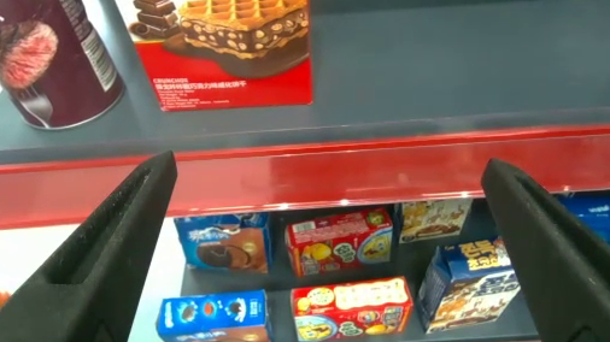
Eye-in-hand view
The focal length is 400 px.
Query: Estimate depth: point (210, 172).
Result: About 22.9 centimeters.
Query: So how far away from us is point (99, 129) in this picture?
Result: About 23.6 centimeters.
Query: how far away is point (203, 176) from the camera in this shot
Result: About 23.0 centimeters.
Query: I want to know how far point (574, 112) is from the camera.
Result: About 23.2 centimeters.
